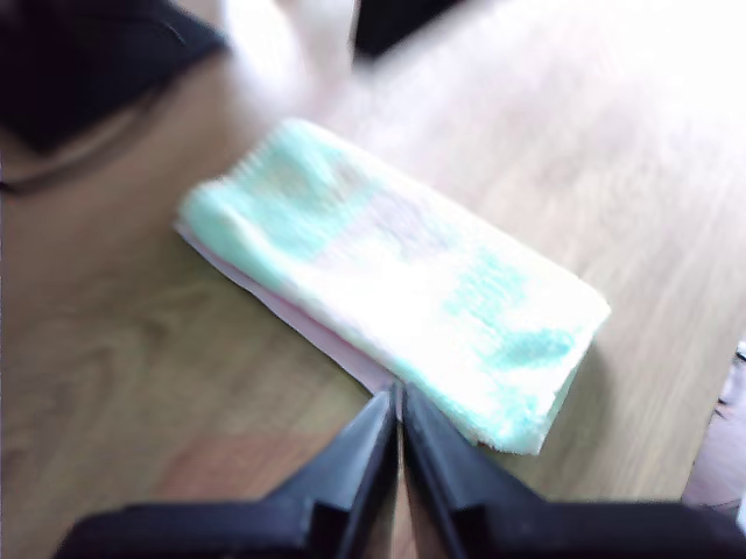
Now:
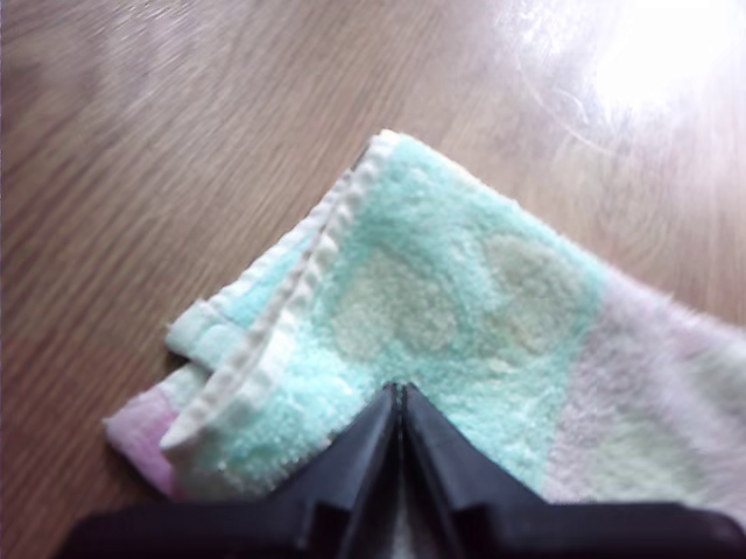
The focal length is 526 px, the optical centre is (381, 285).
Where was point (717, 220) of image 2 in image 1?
[714, 210]
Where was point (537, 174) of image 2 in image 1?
[558, 194]
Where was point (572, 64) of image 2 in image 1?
[606, 119]
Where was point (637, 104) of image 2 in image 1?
[660, 137]
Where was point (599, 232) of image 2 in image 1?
[598, 224]
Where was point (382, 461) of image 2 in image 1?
on the gripper
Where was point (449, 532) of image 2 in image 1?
on the gripper
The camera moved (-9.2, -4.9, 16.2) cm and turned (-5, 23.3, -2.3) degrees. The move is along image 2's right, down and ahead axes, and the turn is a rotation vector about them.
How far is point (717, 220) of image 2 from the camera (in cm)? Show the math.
Same point in image 1: (714, 210)
Lens distortion: small
Without the rotation = (714, 210) rotated by (5, -23.3, 2.3) degrees = (470, 184)
Shift in x = 470 - 717 = -247 px
Pixels from centre = 470 - 381 = 89 px
Depth = (focal length * move right - pixels from centre * move ahead) / shift = (526 * (-9.2) - 89 * 16.2) / (-247) = (-4839.2 - 1441.8) / (-247) = -6281 / (-247) = 25.4 cm
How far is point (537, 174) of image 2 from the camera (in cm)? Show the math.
Same point in image 1: (558, 194)
Lens distortion: small
Without the rotation = (558, 194) rotated by (5, -23.3, 2.3) degrees = (343, 154)
Shift in x = 343 - 537 = -194 px
Pixels from centre = 343 - 381 = -38 px
Depth = (focal length * move right - pixels from centre * move ahead) / shift = (526 * (-9.2) - (-38) * 16.2) / (-194) = (-4839.2 - (-615.6)) / (-194) = -4223.6 / (-194) = 21.8 cm
